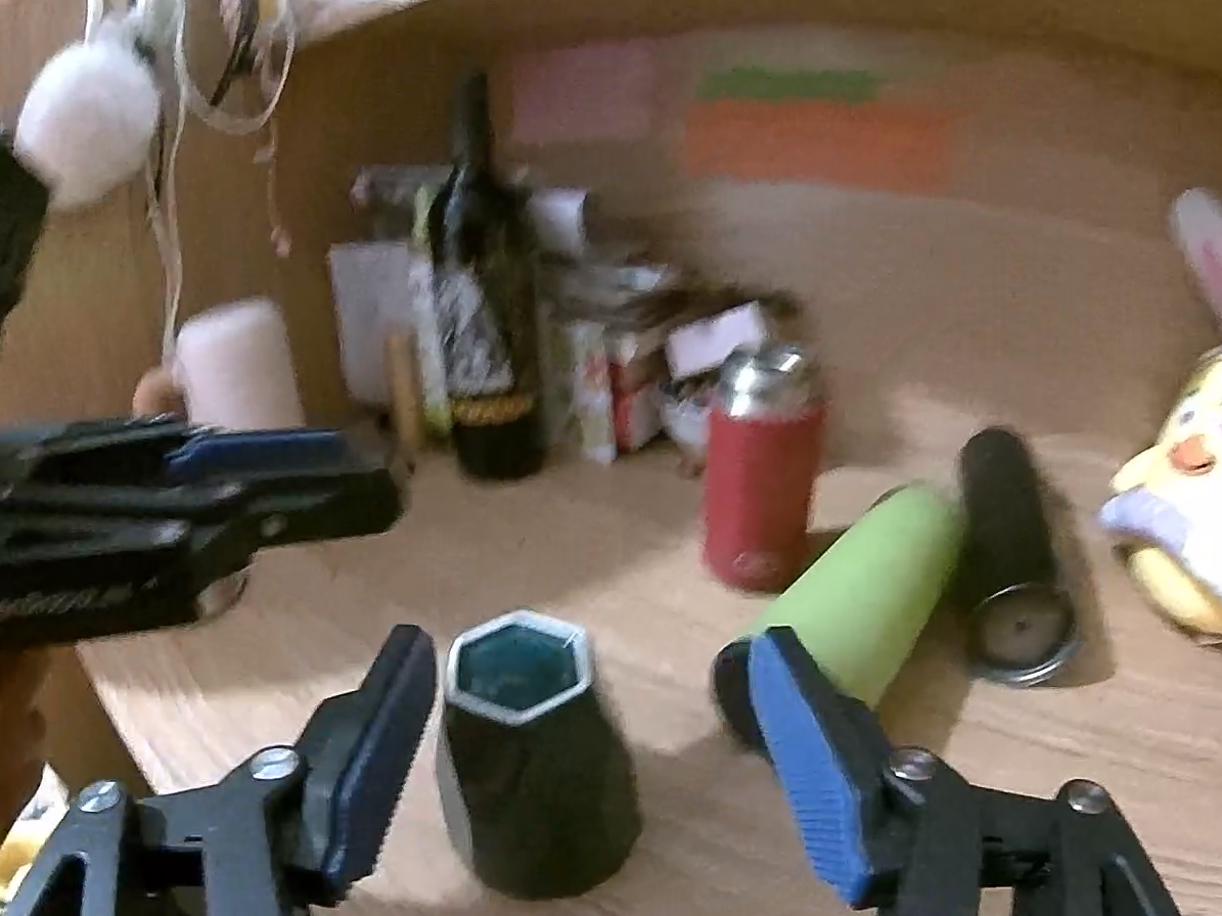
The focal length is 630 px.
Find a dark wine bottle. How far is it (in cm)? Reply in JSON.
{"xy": [479, 228], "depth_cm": 38.0}
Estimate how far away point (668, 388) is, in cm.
46.6
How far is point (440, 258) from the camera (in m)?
0.392
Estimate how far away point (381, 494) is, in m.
0.155
